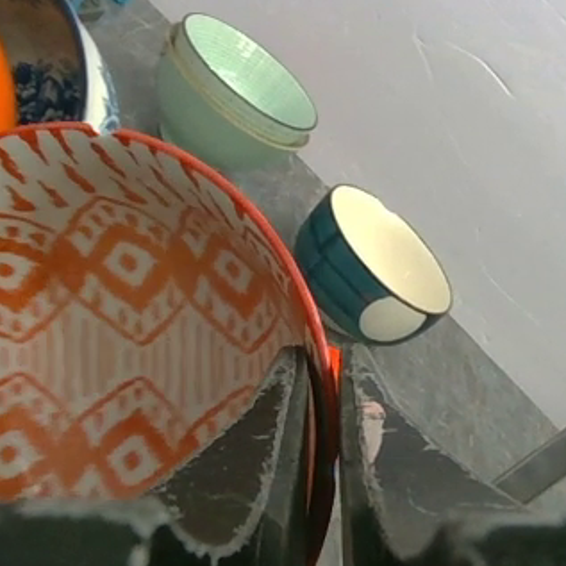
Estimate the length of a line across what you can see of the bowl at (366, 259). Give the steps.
Physical size: about 10.2 cm
Edges: (316, 207), (415, 334)
Size in the image = sqrt((415 - 316)^2 + (334 - 207)^2) = 161 px
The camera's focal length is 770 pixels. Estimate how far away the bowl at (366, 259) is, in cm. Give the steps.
Depth = focal length * physical size / size in the image = 770 * 10.2 / 161 = 48.8 cm
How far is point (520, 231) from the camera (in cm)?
68.5
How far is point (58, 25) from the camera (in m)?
0.229
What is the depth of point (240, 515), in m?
0.073
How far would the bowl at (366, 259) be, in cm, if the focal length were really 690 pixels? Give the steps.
Depth = focal length * physical size / size in the image = 690 * 10.2 / 161 = 43.7 cm
